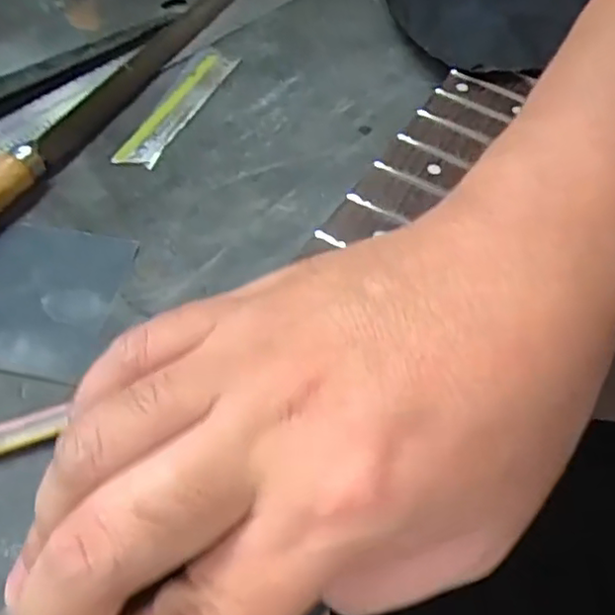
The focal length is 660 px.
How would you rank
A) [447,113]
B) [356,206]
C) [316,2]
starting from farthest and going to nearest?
[316,2] > [447,113] > [356,206]

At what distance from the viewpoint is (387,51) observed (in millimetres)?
382

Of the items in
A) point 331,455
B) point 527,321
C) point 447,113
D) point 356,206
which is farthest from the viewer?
point 447,113

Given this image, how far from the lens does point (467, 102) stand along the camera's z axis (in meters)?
0.315

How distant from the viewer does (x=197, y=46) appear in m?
0.376

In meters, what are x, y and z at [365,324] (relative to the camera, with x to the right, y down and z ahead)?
(0.014, 0.004, 0.160)

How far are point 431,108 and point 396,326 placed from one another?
18.5cm

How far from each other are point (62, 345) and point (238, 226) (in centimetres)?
9.2

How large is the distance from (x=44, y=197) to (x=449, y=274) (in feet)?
0.690

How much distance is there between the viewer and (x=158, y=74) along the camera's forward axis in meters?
0.358

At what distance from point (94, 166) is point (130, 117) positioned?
0.128 ft

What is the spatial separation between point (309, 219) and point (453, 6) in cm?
16.7

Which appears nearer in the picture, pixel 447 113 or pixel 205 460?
pixel 205 460

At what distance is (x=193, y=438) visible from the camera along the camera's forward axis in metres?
0.145

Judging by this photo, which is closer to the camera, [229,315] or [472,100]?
[229,315]

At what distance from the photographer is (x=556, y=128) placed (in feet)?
0.704

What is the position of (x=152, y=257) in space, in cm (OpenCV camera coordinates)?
(-6.7, -2.2, 28.4)

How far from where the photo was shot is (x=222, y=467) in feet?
0.466

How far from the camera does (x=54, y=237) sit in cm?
28.6

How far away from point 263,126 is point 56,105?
0.358 ft

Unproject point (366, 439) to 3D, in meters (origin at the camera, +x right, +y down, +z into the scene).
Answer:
(0.013, 0.028, 0.142)

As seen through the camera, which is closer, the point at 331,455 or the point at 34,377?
the point at 331,455

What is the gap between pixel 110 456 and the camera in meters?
0.144
